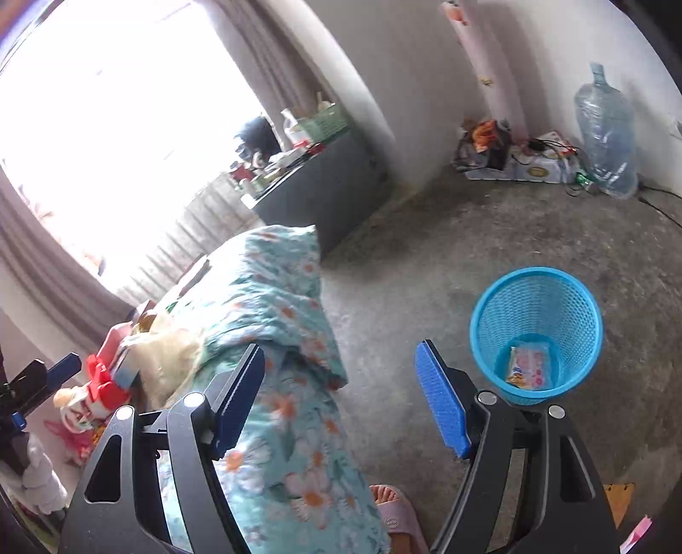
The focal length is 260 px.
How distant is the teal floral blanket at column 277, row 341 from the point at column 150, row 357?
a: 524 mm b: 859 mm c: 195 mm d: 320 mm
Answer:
c
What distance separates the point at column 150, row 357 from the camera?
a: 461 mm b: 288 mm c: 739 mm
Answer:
b
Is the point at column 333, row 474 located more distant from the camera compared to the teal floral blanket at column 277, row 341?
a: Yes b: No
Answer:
b
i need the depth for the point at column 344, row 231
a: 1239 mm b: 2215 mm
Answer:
a
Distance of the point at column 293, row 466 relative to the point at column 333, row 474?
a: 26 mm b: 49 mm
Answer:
b
